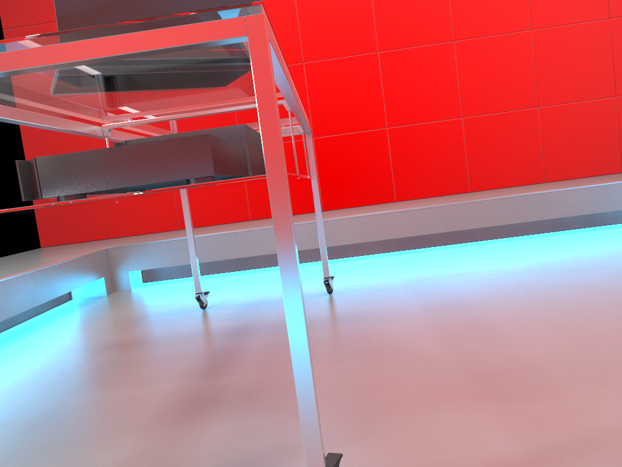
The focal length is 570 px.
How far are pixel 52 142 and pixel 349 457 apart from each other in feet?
11.9

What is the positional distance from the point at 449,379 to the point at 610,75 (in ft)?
10.8

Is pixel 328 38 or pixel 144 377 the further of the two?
pixel 328 38

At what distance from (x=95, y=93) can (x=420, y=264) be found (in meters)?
1.94

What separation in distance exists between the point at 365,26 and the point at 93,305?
95.7 inches

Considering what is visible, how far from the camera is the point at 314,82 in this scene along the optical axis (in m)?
3.79

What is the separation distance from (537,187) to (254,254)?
1.74m

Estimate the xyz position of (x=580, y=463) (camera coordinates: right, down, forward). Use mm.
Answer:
(398, 339, 837)

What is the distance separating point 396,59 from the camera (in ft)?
12.3

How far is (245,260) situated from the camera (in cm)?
331

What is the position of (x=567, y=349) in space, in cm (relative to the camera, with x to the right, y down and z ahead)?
(60, 27, 132)

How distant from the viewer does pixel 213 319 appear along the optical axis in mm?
2123

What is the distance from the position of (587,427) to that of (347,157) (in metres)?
3.01

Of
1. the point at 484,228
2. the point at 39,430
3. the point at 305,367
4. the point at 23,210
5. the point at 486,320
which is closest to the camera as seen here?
the point at 305,367

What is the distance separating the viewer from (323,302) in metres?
2.16

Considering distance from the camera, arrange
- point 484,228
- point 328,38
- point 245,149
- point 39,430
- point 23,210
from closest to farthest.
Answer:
point 23,210
point 39,430
point 245,149
point 484,228
point 328,38

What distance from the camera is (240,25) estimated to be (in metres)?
0.70

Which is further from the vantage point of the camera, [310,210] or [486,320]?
[310,210]

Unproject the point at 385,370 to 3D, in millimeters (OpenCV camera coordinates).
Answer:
(175, 322, 1340)

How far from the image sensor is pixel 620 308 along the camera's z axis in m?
1.59

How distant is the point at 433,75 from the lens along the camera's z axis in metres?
3.76

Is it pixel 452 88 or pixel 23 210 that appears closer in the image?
pixel 23 210

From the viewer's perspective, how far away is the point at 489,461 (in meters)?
0.88
